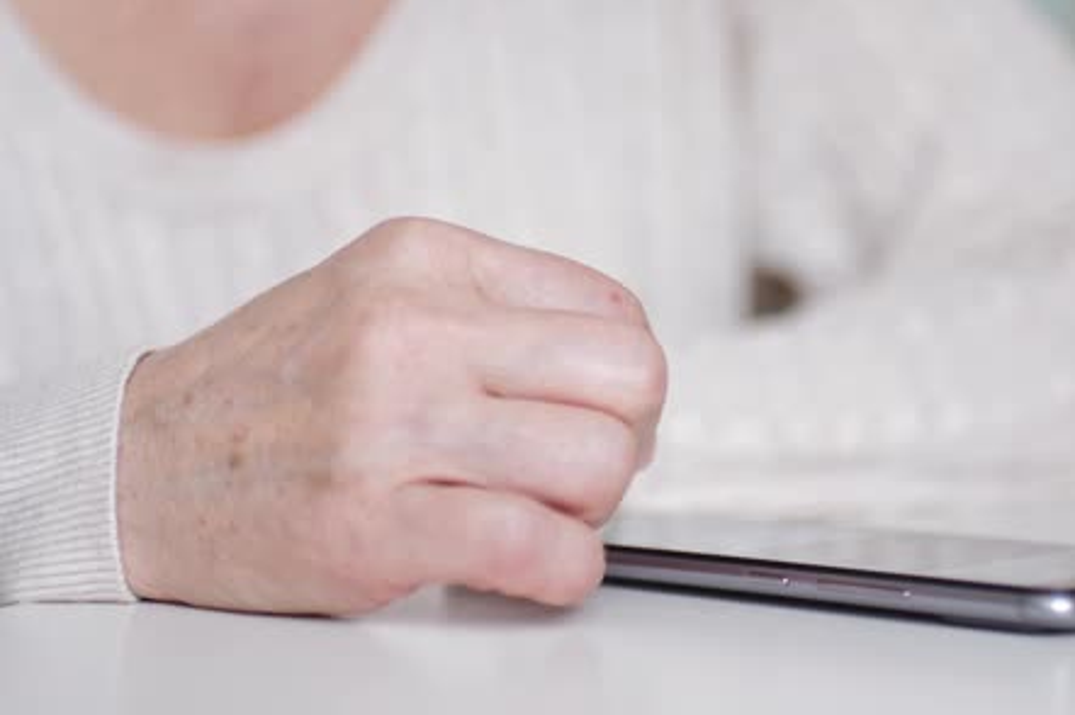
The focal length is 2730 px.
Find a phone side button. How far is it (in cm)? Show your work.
Position in the image: (859, 587)
Opposite edges: (815, 584), (910, 592)
Apparent span = √((910 − 815)² + (592 − 584)²) = 95 px
Real span ≈ 1.6 cm
Distance = focal length × real span / apparent span = 2730 × 1.6 / 95 = 46.0 cm
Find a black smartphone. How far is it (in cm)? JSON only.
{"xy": [910, 570], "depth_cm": 47.1}
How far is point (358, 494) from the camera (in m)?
0.46
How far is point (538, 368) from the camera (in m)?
0.46
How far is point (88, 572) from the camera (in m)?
0.50
